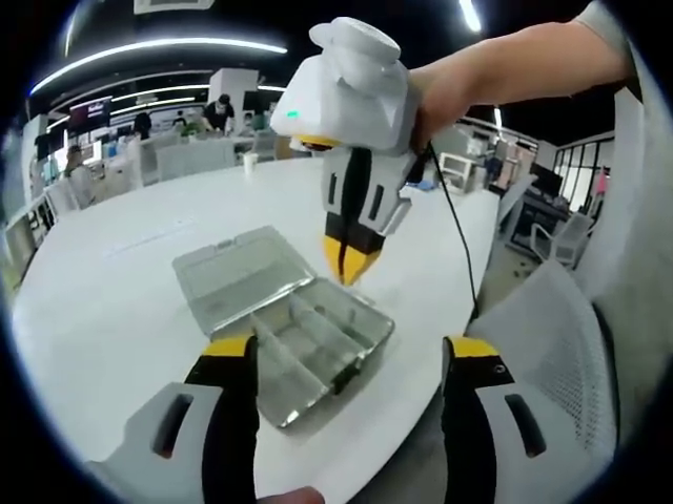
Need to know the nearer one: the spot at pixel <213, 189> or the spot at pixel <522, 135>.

the spot at pixel <213, 189>

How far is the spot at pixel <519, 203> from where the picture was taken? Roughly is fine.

85 in

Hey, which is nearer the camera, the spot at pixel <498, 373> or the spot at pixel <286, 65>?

the spot at pixel <498, 373>

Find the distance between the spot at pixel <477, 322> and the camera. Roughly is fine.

11 in

